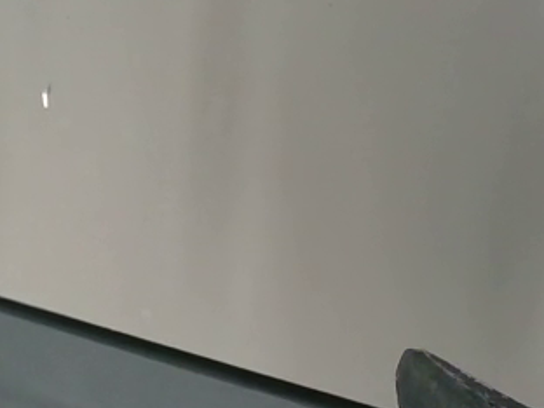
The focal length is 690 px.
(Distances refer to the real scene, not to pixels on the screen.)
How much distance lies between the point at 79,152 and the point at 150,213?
0.05 meters

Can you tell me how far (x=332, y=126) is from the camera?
291 millimetres

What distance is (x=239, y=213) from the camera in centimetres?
31.6

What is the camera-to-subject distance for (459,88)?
0.27m

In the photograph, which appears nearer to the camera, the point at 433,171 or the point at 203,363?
the point at 433,171

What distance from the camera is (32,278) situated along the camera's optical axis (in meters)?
0.38

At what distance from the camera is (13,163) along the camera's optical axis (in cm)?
37.3

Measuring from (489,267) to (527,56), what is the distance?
0.258 ft

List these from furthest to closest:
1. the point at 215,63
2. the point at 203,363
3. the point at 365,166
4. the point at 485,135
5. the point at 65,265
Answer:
the point at 65,265
the point at 203,363
the point at 215,63
the point at 365,166
the point at 485,135

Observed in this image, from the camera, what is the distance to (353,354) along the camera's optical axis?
0.30m

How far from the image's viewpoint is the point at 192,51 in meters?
0.31

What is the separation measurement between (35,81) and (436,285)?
0.744 ft

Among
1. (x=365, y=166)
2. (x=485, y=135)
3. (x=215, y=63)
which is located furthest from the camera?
(x=215, y=63)

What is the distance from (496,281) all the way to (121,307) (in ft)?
0.62

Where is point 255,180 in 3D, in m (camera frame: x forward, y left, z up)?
(0.310, 0.008, 0.010)

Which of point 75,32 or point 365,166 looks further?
point 75,32

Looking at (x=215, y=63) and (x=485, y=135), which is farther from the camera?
(x=215, y=63)

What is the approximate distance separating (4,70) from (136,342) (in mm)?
163

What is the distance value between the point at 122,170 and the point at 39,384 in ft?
0.48

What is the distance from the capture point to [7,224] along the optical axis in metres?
0.38

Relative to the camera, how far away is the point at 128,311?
13.89 inches

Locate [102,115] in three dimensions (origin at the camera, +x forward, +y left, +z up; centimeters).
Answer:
(34.1, 8.5, 4.4)

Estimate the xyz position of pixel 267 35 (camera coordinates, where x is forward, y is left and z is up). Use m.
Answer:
(0.297, 0.002, 0.070)
